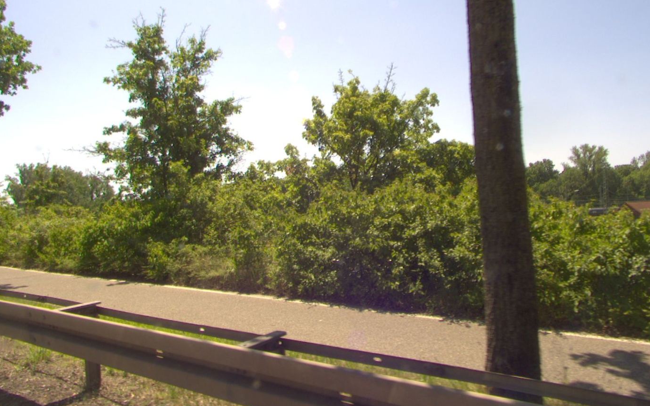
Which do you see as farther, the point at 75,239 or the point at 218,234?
the point at 75,239

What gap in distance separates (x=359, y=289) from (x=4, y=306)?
543 cm

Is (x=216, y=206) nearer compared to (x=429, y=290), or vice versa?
(x=429, y=290)

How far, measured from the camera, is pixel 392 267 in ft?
22.8

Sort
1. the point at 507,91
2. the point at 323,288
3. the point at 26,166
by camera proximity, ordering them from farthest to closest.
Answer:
1. the point at 26,166
2. the point at 323,288
3. the point at 507,91

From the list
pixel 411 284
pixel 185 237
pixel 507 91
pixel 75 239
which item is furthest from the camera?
pixel 75 239

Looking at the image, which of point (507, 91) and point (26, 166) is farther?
point (26, 166)

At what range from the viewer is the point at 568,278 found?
17.8ft

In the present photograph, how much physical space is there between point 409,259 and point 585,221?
7.39 ft

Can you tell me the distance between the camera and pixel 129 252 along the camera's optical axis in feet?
31.8

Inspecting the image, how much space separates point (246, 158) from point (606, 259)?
9.50 metres

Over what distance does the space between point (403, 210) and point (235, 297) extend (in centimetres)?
291

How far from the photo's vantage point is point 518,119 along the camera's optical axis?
99.5 inches

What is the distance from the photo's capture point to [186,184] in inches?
411

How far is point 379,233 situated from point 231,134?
24.3ft

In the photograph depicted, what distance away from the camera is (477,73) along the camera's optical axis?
2593 millimetres

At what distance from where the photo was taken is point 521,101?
2504 mm

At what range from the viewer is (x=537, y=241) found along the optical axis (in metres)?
2.54

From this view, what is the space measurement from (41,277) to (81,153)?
12.2 feet

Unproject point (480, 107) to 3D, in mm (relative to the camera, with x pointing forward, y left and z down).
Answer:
(2576, -858, -506)

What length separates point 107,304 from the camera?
7.16 meters

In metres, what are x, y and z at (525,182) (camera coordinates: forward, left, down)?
(2.50, -1.08, -0.10)

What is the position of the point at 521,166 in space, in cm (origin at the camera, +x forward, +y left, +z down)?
(250, -105, -19)
